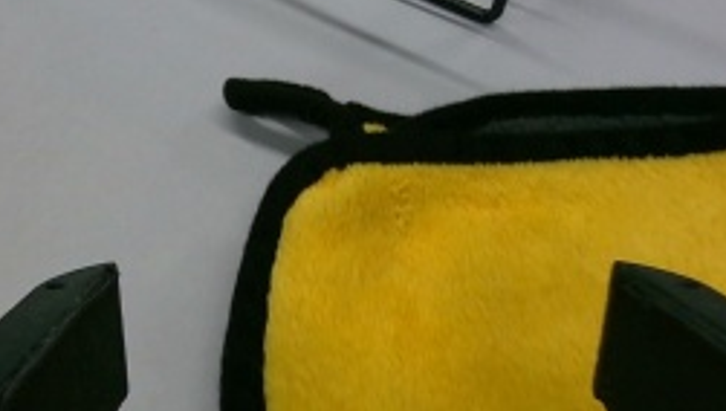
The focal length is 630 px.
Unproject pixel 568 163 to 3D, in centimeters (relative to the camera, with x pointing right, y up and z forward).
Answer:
(4.9, 1.0, 15.8)

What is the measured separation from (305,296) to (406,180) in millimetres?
37

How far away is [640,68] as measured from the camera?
0.656ft

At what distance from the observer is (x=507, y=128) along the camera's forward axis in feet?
0.533

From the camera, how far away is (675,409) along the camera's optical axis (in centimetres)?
8.0

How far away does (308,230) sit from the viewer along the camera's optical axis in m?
0.144

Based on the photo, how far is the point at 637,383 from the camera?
0.087m

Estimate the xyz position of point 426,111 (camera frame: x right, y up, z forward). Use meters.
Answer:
(0.016, 0.024, 0.170)

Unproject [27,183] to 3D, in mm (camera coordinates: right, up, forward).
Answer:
(-92, 6, 165)

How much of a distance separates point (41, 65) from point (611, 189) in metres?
0.168

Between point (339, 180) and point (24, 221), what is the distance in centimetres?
8.4

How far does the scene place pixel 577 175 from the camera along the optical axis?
6.14 inches

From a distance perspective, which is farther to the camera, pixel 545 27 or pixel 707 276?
pixel 545 27

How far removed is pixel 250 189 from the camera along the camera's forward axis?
167mm

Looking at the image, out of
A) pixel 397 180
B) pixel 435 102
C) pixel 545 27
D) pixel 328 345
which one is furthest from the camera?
pixel 545 27

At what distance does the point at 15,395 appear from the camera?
0.060 meters

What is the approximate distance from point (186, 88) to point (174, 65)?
11 millimetres

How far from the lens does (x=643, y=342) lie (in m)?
0.086

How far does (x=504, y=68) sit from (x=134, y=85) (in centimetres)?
11.2

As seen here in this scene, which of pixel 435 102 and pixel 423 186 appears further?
pixel 435 102

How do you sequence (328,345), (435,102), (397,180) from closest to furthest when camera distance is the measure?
(328,345)
(397,180)
(435,102)

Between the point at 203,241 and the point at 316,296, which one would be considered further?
the point at 203,241
